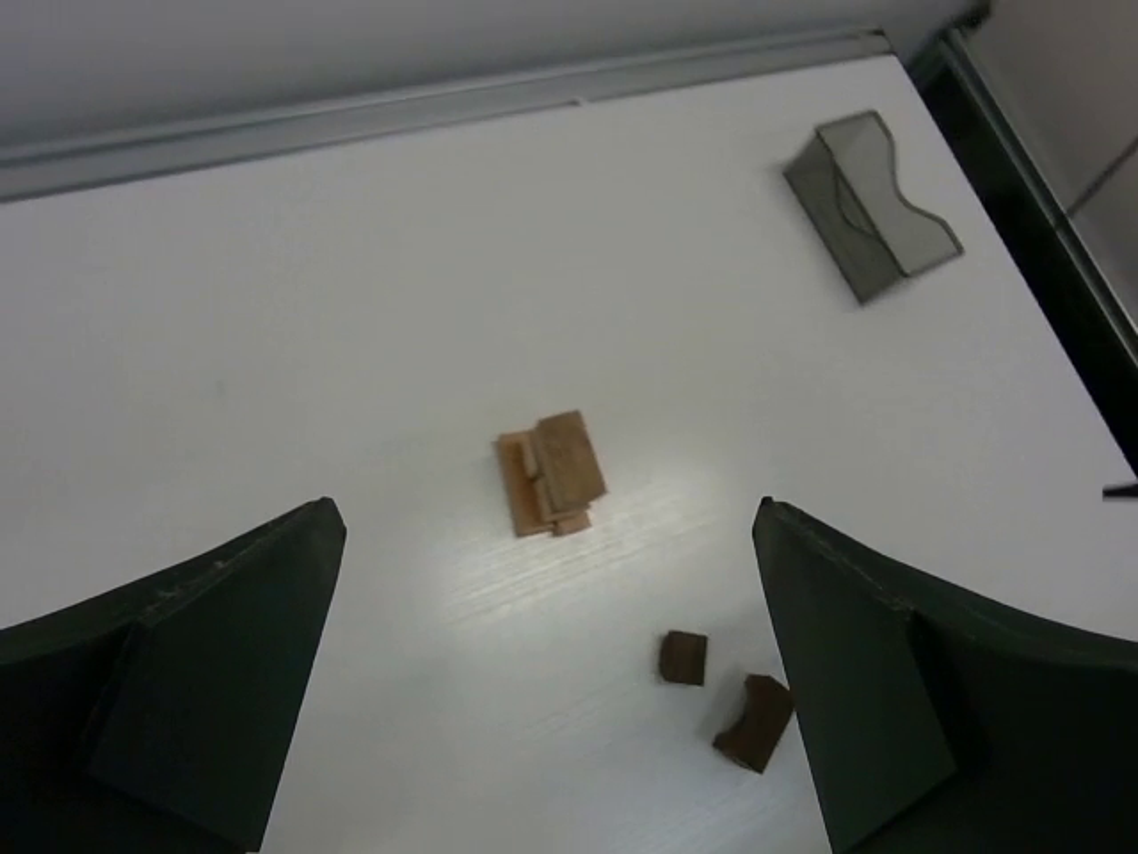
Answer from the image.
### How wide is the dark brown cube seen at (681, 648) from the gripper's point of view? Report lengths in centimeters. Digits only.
3.3

